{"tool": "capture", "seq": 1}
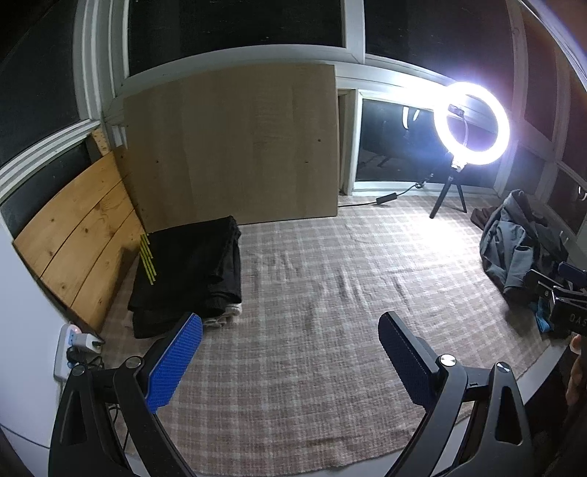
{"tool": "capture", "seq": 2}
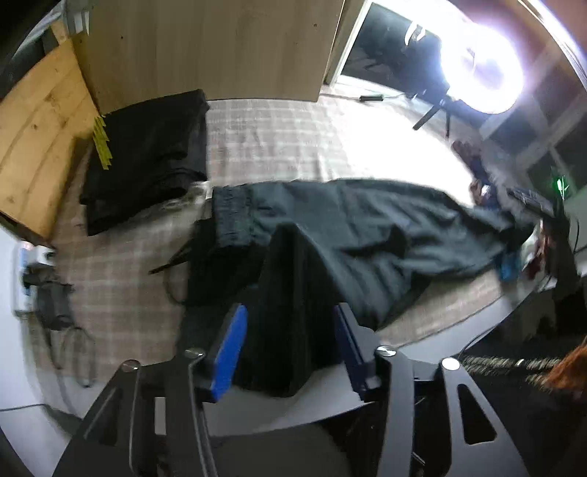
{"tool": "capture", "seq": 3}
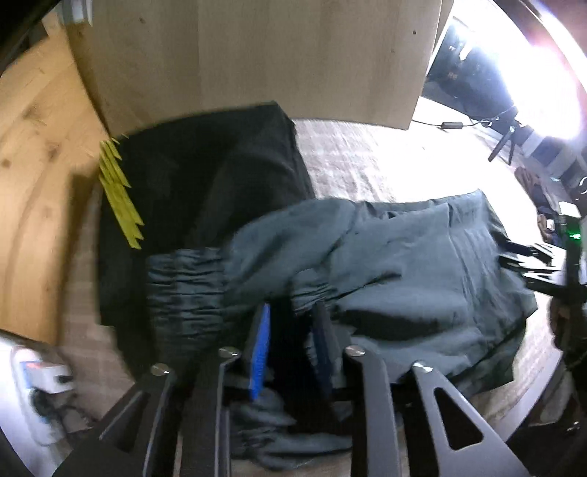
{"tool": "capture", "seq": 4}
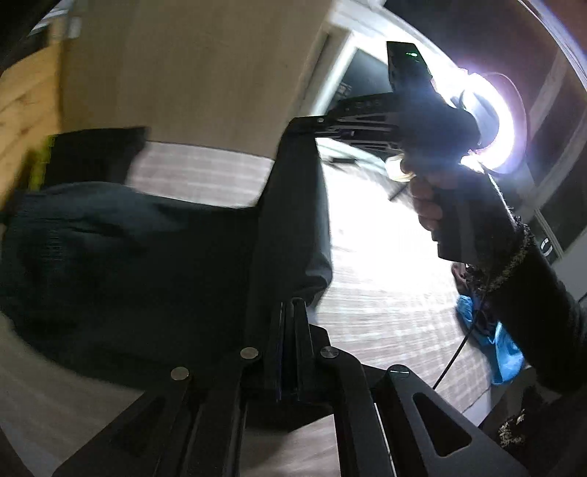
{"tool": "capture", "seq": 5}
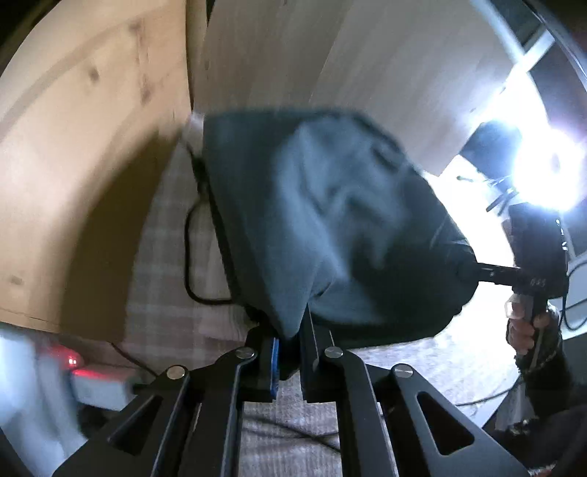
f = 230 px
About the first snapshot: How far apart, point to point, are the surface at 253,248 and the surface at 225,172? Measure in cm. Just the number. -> 20.2
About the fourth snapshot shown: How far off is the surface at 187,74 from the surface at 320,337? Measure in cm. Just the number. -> 47.5
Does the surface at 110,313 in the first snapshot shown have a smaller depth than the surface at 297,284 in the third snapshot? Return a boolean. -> False
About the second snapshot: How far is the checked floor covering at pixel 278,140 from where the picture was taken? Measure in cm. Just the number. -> 39.7
